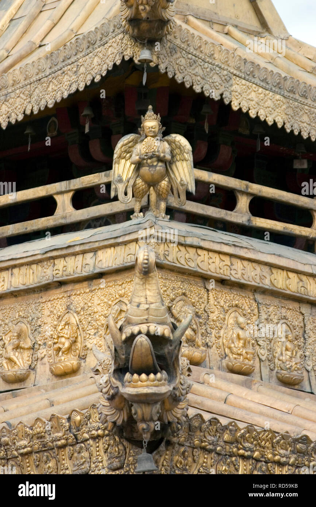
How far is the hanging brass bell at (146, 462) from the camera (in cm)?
1014.1
